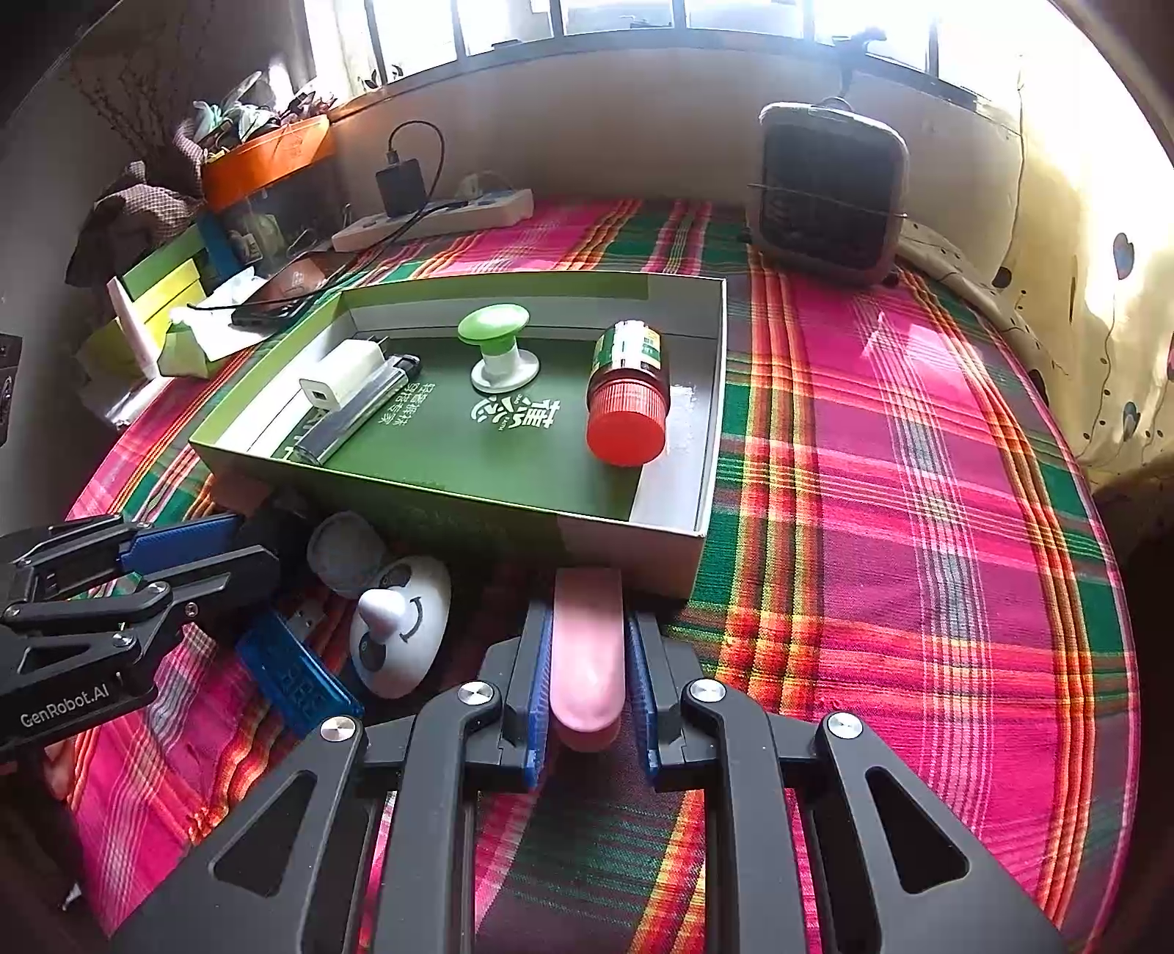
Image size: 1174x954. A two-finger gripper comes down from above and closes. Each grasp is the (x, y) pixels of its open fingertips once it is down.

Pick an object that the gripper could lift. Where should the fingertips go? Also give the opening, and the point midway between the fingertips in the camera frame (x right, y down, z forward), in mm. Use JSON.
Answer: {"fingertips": [[578, 470], [671, 368]], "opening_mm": 72, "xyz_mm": [18, -32, 178]}

